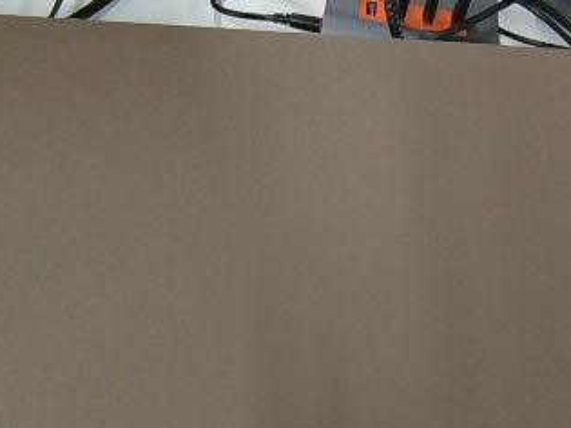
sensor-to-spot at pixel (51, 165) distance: 31.1 cm.
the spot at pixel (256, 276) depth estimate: 30.0 cm.
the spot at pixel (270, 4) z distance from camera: 41.4 cm.
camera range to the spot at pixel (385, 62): 33.9 cm.
